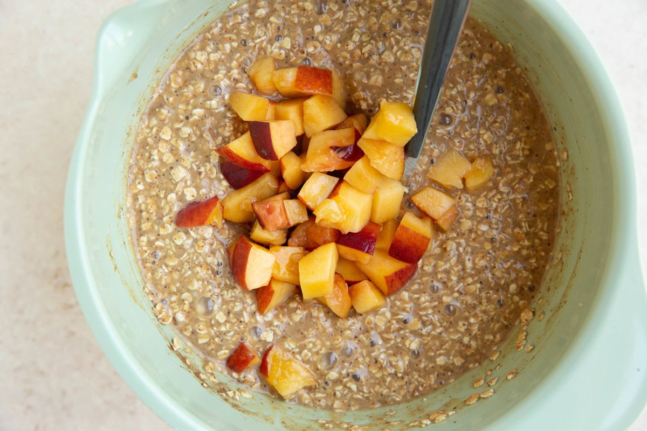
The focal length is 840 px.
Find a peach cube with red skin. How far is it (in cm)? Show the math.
Pixel: (308, 83)
Edge pixels: (272, 78), (343, 87)
Span in the image = √((343 - 272)² + (87 - 78)²) = 72 px
True span ≈ 2.9 cm
Distance from the camera = focal length × true span / span in the image = 840 × 2.9 / 72 = 33.8 cm
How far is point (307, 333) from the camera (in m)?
0.353
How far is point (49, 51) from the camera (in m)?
0.370
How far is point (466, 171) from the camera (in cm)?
34.8
